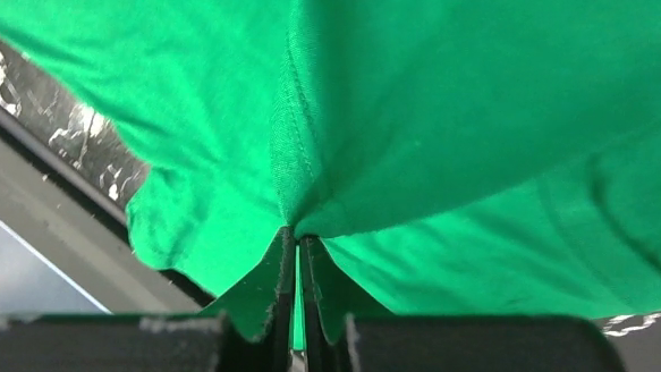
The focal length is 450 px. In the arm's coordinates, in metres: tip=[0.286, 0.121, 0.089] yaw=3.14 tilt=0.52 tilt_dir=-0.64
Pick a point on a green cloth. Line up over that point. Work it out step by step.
Green cloth: pixel (417, 81)
Going straight down, the gripper lands at: (368, 137)
Gap right in the picture ~ 0.020 m
Gap up in the picture ~ 0.031 m
Picture right, in the arm's axes = (cos(yaw), sin(yaw)) = (cos(3.14), sin(3.14)) = (-1.000, 0.002)
Picture up, in the arm's axes = (-sin(yaw), cos(yaw)) = (-0.002, -1.000)
Move = gap right * picture right + gap up * picture up = 0.020 * (-1.000, 0.002) + 0.031 * (-0.002, -1.000) = (-0.020, -0.031) m
Target = tip + move = (0.286, 0.121) + (-0.020, -0.031) = (0.266, 0.090) m
Length of the move = sqrt((-0.020)**2 + (-0.031)**2) = 0.037 m
Lined up to begin with (within 0.02 m)? 0.037 >= 0.02, so no
